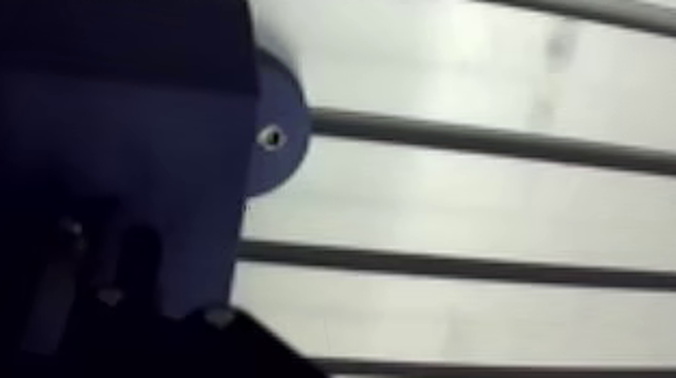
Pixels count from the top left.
1. What's the z-distance of pixel (588, 240) from the camera? Give it in meters.
0.291m
2. how far away is pixel (404, 16) from the camera in this shot
Give it in meters.
0.238m
3. Compare pixel (549, 342) with pixel (258, 232): which one is closer to the camera?
Pixel (258, 232)
4. In this picture, how far from the camera is pixel (266, 212)? Give it in meters.
0.268m
5. Estimate the real-world distance between pixel (266, 212) and pixel (620, 206). Give it in meters.
0.126m
6. At what distance from the camera does pixel (327, 234) appear? Give it in meters.
0.275m
7. depth of pixel (620, 206)
Give it in meters.
0.285m
